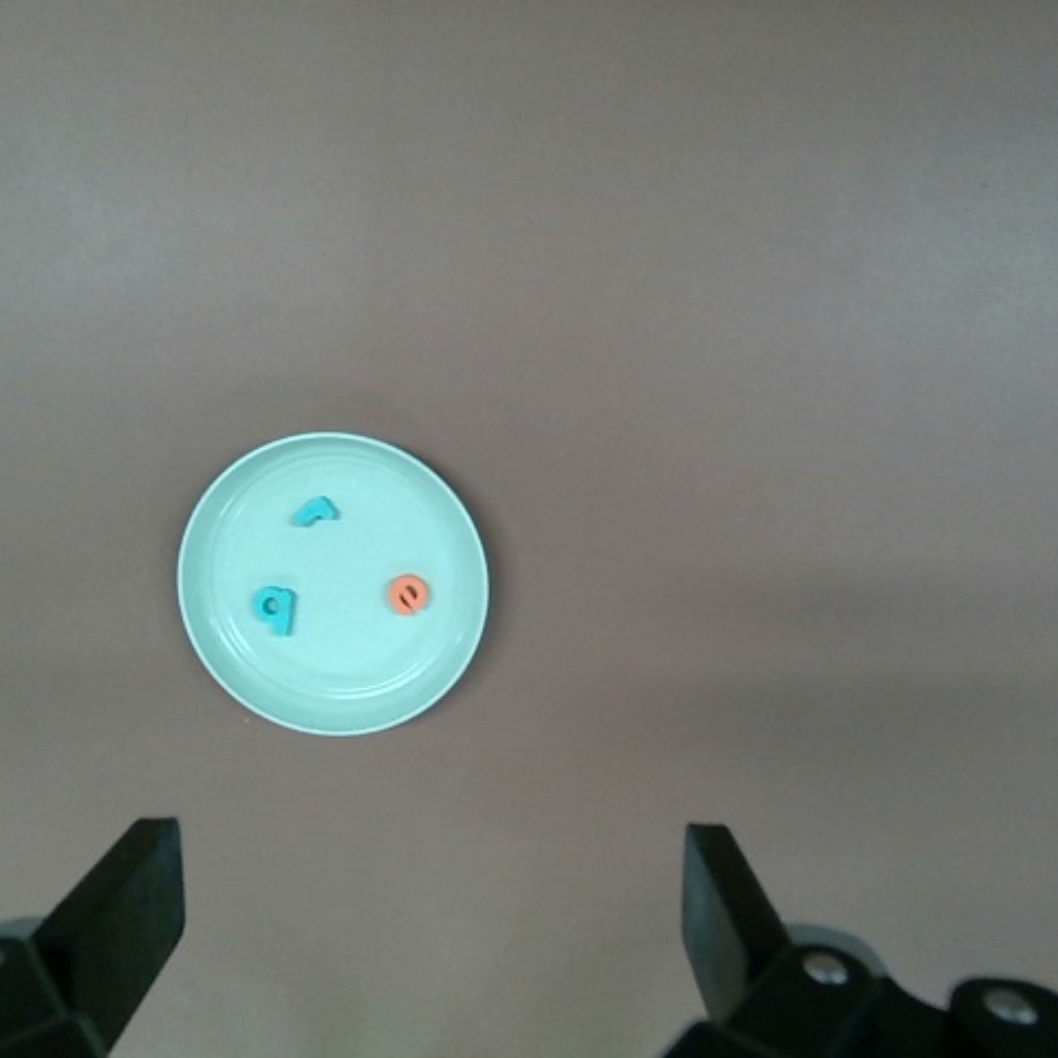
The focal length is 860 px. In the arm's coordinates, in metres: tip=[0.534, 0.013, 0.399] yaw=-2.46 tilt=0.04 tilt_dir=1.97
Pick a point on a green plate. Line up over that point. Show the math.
Green plate: pixel (294, 622)
Spot straight below the gripper: (482, 526)
Gap right in the image ≈ -0.126 m
Gap up in the image ≈ -0.064 m
Image right, in the arm's axes = (cos(yaw), sin(yaw)) = (cos(-2.46), sin(-2.46)) = (-0.777, -0.630)
Image up, in the arm's axes = (-sin(yaw), cos(yaw)) = (0.630, -0.777)
Move = gap right × image right + gap up × image up = -0.126 × (-0.777, -0.630) + (-0.064) × (0.630, -0.777) = (0.058, 0.129) m
Goal = tip + move = (0.534, 0.013) + (0.058, 0.129) = (0.592, 0.142) m
Distance to move = √(0.058² + 0.129²) = 0.141 m
Already lined up (within 0.02 m)? 0.141 ≥ 0.02, so no
